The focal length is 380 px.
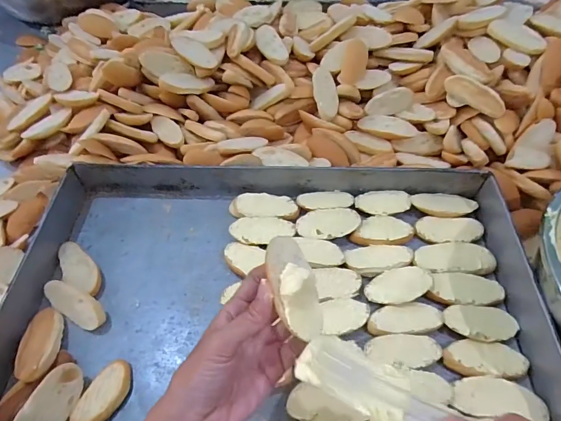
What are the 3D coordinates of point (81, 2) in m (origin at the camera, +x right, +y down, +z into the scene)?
(-0.455, -0.475, 0.841)

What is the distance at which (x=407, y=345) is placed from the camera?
434mm

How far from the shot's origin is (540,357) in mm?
414

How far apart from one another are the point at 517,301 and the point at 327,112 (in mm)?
365

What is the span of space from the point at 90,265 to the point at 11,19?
2.522ft

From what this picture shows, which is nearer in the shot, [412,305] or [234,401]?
[234,401]

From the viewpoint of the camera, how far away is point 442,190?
552 millimetres

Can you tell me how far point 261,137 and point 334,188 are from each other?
0.485 ft

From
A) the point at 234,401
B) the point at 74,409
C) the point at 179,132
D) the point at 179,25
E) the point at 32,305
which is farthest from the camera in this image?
the point at 179,25

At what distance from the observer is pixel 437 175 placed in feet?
1.765

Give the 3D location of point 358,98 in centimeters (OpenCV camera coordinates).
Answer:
(12.7, -18.5, 63.1)

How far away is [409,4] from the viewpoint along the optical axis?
708 mm

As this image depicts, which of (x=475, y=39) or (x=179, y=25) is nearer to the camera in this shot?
(x=475, y=39)

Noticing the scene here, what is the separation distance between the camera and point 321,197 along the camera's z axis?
0.557 metres

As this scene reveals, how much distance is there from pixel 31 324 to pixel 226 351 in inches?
12.49

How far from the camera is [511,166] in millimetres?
565

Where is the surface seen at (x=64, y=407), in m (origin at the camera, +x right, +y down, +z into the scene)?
(-0.235, 0.213, 0.399)

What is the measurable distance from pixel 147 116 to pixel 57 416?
42.5cm

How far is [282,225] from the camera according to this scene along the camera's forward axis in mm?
528

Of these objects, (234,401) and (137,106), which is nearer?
(234,401)

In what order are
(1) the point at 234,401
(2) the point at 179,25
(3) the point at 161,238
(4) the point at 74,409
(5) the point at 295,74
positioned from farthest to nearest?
(2) the point at 179,25 > (5) the point at 295,74 > (3) the point at 161,238 > (4) the point at 74,409 > (1) the point at 234,401

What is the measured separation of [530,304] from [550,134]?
27.0 centimetres

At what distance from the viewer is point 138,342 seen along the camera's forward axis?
1.483ft
